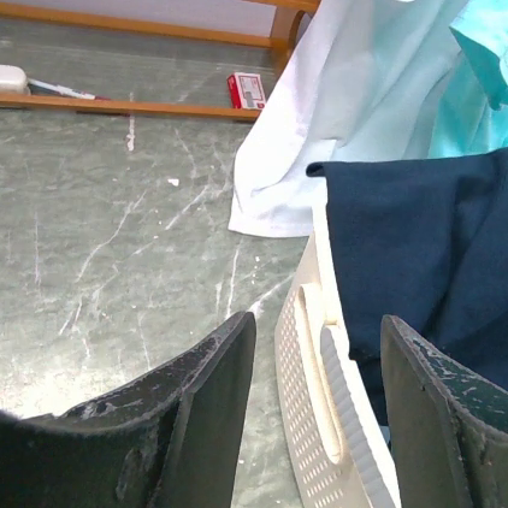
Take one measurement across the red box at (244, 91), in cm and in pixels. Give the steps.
True size: about 4.5 cm
Edge pixels: (230, 91), (264, 91)
Size in the image = 264 - 230 = 34 px
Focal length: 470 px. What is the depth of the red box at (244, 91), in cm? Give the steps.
Distance = focal length * true size / size in the image = 470 * 4.5 / 34 = 62.2 cm
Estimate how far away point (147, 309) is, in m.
0.444
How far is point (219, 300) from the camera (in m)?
0.474
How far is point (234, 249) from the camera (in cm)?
51.2
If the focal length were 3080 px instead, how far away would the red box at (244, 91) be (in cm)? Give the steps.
Distance = focal length * true size / size in the image = 3080 * 4.5 / 34 = 407.6 cm
